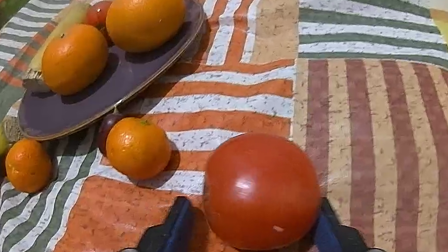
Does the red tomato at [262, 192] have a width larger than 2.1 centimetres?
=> Yep
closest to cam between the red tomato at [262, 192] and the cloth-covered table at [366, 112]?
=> The red tomato
